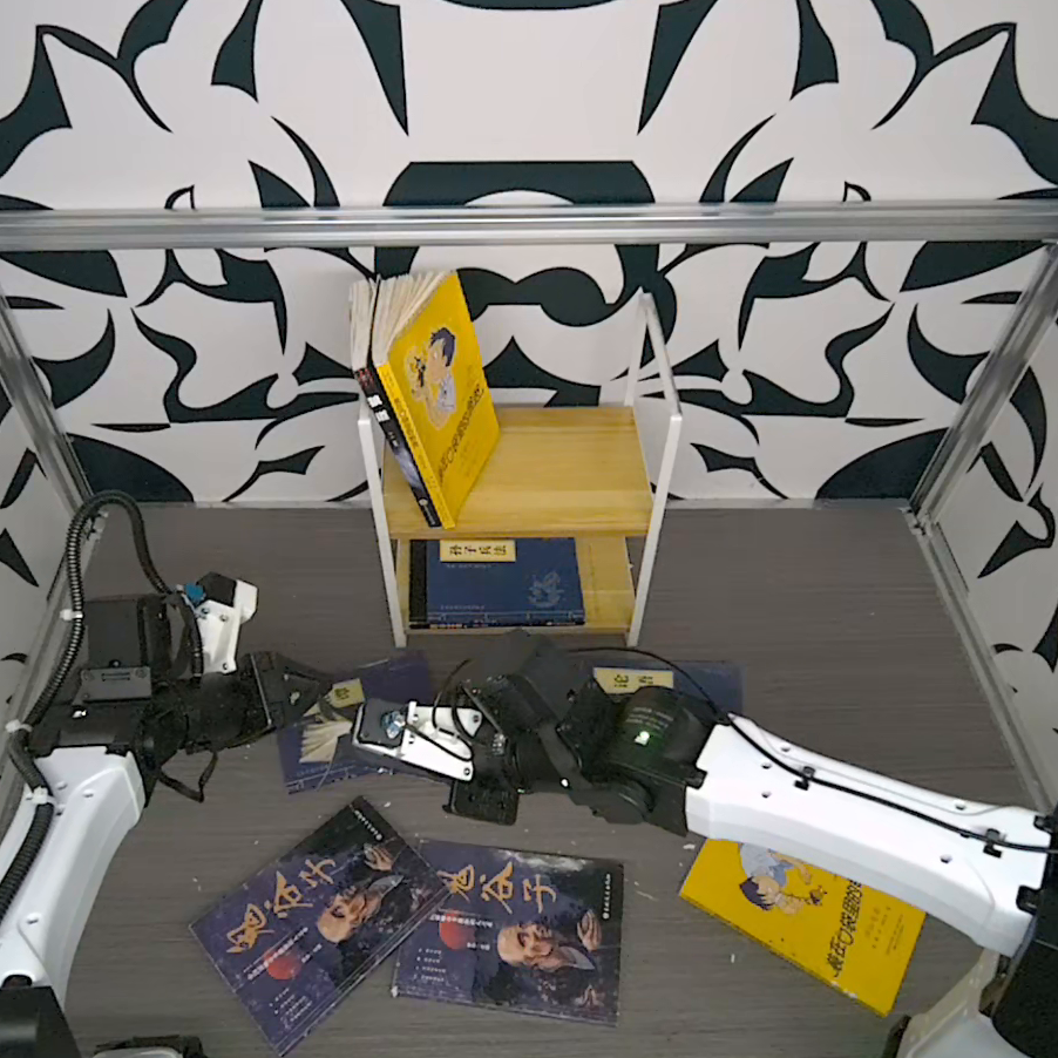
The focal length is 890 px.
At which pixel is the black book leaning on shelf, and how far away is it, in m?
(371, 378), 0.785 m
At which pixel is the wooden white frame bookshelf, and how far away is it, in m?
(560, 526), 0.942 m
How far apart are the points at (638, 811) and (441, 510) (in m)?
0.45
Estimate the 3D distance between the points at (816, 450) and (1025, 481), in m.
0.25
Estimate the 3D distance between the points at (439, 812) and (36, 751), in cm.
47.0
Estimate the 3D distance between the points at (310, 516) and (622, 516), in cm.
50.0
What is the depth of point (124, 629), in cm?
65.1
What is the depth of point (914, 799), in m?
0.48
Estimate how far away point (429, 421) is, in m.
0.87
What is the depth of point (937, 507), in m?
1.26
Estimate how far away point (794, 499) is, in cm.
129.4
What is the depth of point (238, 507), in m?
1.27
